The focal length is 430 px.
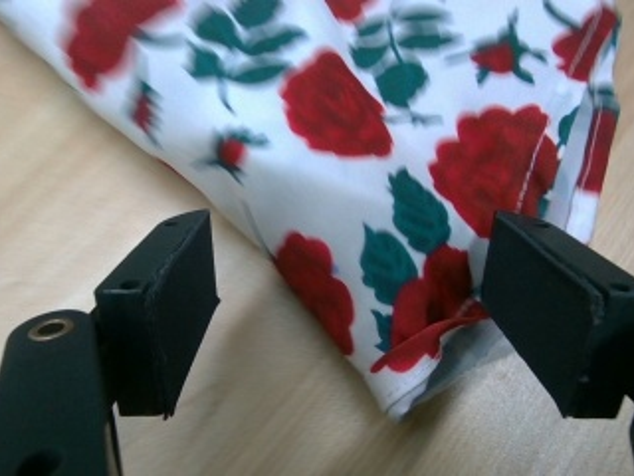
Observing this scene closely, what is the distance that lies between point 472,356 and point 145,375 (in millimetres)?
71

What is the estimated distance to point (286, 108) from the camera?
124 mm

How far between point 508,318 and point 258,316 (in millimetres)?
63

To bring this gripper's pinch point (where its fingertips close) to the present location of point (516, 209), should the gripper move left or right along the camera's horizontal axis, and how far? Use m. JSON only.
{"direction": "right", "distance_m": 0.044}

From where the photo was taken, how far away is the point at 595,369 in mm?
70

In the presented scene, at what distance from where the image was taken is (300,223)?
0.107 m

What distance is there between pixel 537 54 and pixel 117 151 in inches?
5.70

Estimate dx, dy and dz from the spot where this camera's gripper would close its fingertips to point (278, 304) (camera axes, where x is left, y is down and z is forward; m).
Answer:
(0.020, 0.016, 0.008)

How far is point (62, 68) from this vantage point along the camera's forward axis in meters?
0.138

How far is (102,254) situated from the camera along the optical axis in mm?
126

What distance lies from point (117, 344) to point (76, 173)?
0.091 metres

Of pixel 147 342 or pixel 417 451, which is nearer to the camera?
pixel 147 342

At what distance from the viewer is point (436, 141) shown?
12.8 cm

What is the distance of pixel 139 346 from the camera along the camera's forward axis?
6.9 cm

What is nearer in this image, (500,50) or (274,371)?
(274,371)

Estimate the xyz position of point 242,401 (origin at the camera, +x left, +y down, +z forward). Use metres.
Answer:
(0.019, 0.042, 0.109)

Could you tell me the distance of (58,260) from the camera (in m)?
0.125

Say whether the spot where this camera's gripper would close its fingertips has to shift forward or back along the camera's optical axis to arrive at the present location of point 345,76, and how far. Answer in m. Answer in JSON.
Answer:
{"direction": "forward", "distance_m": 0.023}

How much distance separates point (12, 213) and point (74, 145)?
29 millimetres

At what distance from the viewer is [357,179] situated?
0.371 feet

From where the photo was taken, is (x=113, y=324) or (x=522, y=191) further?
(x=522, y=191)

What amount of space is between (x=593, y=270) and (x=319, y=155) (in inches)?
2.70

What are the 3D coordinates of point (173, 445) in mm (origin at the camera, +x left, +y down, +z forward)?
(35, 51, 105)

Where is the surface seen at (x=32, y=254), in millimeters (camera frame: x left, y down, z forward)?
(84, 5, 125)

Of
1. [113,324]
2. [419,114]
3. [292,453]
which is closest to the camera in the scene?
[113,324]

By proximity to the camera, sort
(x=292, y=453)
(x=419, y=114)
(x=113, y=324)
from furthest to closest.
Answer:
(x=419, y=114)
(x=292, y=453)
(x=113, y=324)

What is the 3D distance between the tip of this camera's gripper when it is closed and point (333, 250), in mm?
9
